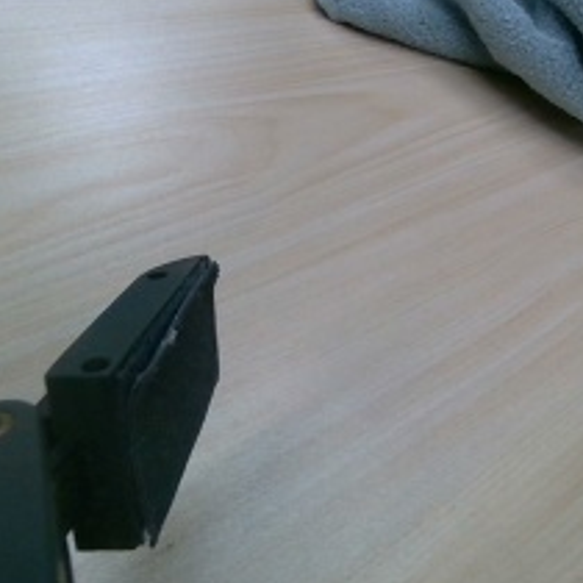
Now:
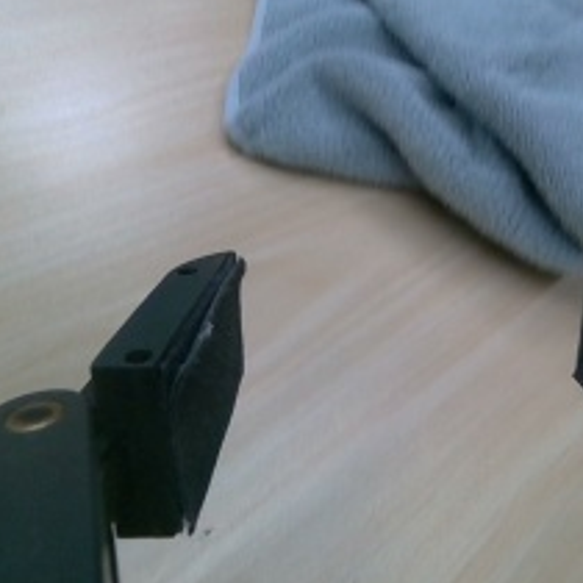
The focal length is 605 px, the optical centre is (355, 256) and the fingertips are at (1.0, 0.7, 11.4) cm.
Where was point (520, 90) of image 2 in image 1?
out of view
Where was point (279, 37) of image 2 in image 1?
out of view
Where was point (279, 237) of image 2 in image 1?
[349, 80]
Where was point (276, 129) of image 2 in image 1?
out of view
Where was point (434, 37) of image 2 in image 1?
out of view
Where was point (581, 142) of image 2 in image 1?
out of view
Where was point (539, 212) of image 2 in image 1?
out of view
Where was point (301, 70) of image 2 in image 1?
out of view
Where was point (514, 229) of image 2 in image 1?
[568, 85]
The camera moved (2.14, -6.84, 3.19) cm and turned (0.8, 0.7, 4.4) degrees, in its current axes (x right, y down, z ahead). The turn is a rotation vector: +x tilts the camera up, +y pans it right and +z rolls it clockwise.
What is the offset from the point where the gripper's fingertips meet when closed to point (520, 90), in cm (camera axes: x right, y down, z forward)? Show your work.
In image 1: out of view, so can't triangulate
Depth ~ 26.5 cm
Right of the camera = (x - centre x) * depth / focal length = (520 - 355) * 26.5 / 605 = 7.2 cm
Down from the camera = (y - centre y) * depth / focal length = (90 - 256) * 26.5 / 605 = -7.3 cm
Offset = (right, down, depth) - fingertips = (7.2, -7.3, 26.5) - (1.0, 0.7, 11.4) = (6.2, -8.0, 15.1) cm
Between the fingers? no
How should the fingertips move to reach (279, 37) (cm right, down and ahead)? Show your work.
In image 1: out of view, so can't triangulate
Depth ~ 30.7 cm
Right of the camera = (x - centre x) * depth / focal length = (279 - 355) * 30.7 / 605 = -3.9 cm
Down from the camera = (y - centre y) * depth / focal length = (37 - 256) * 30.7 / 605 = -11.1 cm
Offset = (right, down, depth) - fingertips = (-3.9, -11.1, 30.7) - (1.0, 0.7, 11.4) = (-4.9, -11.8, 19.3) cm
Between the fingers? no
